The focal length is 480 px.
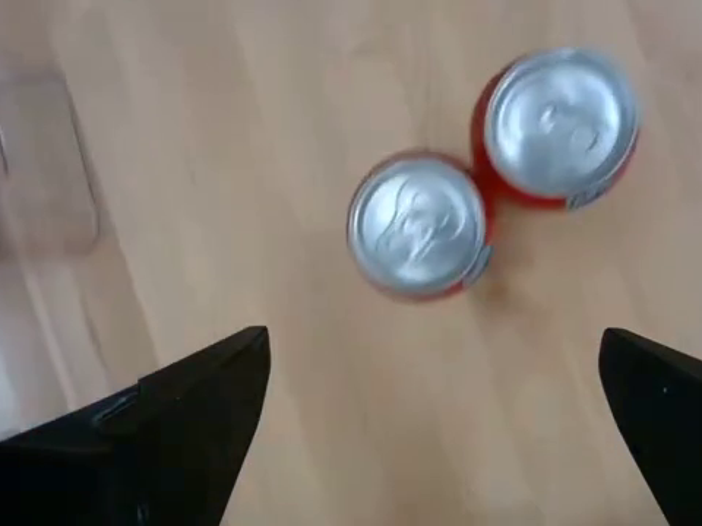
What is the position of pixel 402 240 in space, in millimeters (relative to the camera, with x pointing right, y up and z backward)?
(21, 9, -191)

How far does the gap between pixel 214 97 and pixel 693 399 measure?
33.4 cm

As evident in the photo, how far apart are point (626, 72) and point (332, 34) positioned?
0.185 meters

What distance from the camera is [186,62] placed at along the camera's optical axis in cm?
33.9

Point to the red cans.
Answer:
[489,176]

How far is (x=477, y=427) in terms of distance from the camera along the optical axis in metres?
0.316

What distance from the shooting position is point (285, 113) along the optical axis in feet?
1.070

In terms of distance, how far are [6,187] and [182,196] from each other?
0.494ft

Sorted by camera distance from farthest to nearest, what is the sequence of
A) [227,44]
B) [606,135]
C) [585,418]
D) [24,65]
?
[24,65]
[227,44]
[585,418]
[606,135]

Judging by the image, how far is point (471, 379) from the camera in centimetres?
31.4

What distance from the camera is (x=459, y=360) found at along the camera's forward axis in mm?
315

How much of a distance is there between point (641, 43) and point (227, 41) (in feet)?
0.868

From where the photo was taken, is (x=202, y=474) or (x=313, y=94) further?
(x=313, y=94)

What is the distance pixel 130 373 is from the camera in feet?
1.224

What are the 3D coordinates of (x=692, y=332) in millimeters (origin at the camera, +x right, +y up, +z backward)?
(210, -43, -277)

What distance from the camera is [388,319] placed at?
32.4 cm

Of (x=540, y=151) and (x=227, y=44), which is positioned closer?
(x=540, y=151)

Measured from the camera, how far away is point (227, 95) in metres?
0.334
